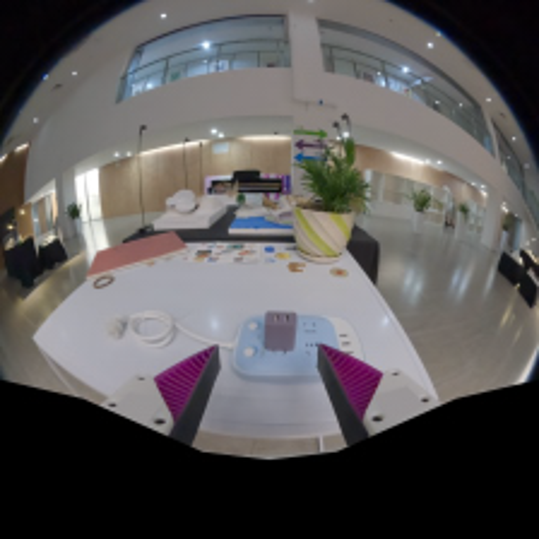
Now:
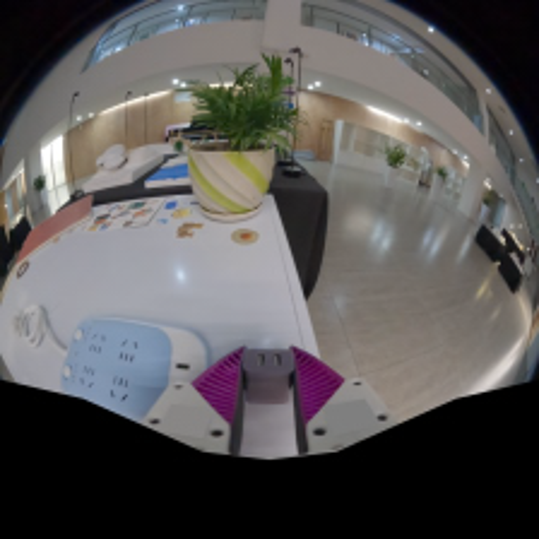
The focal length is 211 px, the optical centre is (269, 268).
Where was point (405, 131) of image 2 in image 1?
[427, 172]
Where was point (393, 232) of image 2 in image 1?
[424, 275]
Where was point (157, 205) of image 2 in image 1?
[258, 248]
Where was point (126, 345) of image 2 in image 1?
[306, 325]
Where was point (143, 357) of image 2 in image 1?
[320, 330]
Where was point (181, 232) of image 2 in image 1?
[292, 268]
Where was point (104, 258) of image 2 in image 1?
[232, 282]
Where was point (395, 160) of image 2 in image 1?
[422, 204]
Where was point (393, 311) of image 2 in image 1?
[428, 345]
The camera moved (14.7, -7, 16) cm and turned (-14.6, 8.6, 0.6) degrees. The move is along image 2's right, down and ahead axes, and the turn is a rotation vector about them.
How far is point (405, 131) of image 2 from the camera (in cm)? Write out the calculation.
Match in image 1: (427, 172)
Lens distortion: too large to triangulate
Depth: about 404.6 cm
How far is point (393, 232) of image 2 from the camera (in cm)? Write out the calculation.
Match in image 1: (424, 275)
Lens distortion: too large to triangulate
Depth: about 232.6 cm
